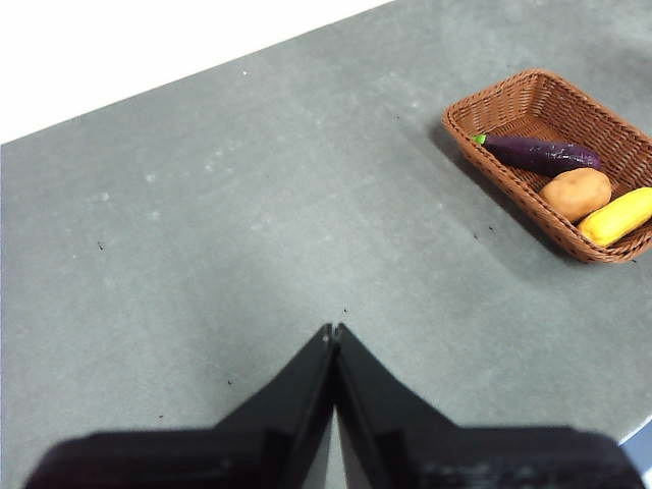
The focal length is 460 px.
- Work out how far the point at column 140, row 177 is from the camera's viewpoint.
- around 65.7 centimetres
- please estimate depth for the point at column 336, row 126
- around 70.2 centimetres
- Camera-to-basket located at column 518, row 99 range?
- around 67.1 centimetres
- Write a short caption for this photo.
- A robot gripper hovers over a grey surface near a wicker basket of produce.
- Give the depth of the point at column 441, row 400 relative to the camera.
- around 46.4 centimetres
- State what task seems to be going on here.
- The gripper seems to be involved in picking up or placing produce in a basket.
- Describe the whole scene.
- A dark gripper points over a mostly bare, mottled grey surface. Toward the upper right sits a brown woven basket holding a purple eggplant, a tan potato-like item and a long yellow item. A plain white area is visible past the surface's edge at the upper left.
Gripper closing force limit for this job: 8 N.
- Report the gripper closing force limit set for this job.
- The gripper closing force limit is 8 N.
